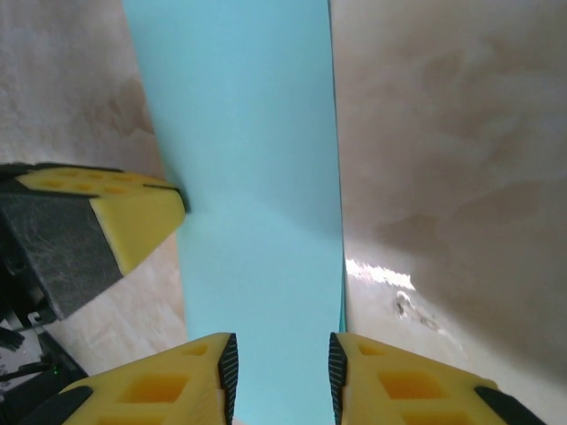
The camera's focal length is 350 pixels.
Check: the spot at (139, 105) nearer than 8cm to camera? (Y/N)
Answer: N.
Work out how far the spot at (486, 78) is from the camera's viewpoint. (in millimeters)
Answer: 79mm.
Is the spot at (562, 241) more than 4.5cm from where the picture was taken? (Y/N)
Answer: Y.
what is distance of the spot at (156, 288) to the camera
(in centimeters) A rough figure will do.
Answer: 22cm.
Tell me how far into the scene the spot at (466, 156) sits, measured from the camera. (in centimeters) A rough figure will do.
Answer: 9cm.
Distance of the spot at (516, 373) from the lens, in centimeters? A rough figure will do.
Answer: 9cm.
